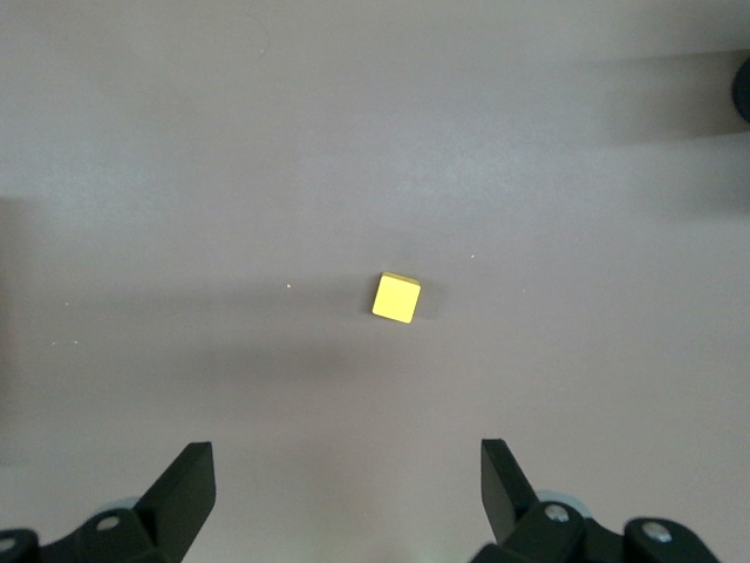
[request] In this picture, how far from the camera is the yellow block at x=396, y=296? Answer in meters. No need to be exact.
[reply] The depth of the yellow block at x=396, y=296 is 0.55 m.
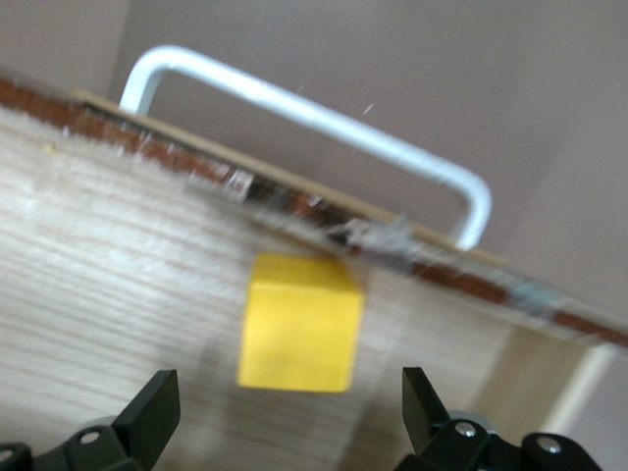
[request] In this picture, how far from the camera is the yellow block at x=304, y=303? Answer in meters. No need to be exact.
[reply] The depth of the yellow block at x=304, y=303 is 0.14 m.
